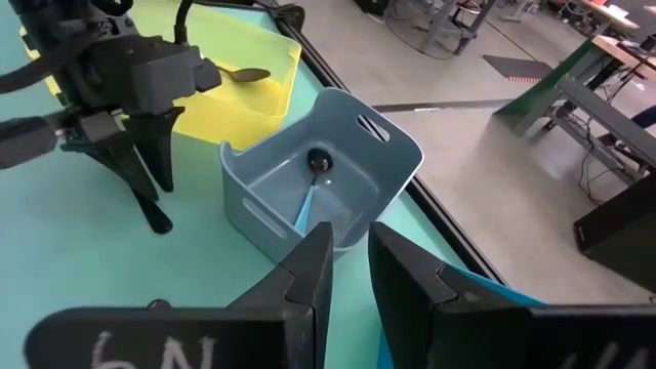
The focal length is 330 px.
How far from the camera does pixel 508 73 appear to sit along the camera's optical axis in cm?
352.4

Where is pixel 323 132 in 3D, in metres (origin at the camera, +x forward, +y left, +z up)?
(0.427, 0.004, 0.063)

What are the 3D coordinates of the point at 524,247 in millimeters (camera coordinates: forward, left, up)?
(1791, -1068, -354)

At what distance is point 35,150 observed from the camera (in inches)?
8.02

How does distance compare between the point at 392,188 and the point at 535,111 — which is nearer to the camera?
the point at 392,188

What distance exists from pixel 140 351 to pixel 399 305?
0.195 feet

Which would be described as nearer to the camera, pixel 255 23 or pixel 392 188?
pixel 392 188

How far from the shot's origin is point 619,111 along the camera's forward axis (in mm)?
2383

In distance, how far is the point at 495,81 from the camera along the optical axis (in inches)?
128.34

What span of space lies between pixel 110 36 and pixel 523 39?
5.358 m

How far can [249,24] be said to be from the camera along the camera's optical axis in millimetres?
470

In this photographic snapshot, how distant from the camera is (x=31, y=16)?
21.2 cm

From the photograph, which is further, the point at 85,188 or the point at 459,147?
the point at 459,147

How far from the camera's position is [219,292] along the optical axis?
0.279 meters

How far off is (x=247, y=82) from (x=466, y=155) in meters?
2.010

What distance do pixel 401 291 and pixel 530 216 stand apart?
2.269 m

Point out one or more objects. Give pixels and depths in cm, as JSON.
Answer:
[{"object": "light-blue spoon", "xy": [311, 195], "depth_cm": 37.5}, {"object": "grey-blue bin", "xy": [328, 169], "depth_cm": 40.9}]

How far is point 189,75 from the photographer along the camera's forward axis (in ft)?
0.767
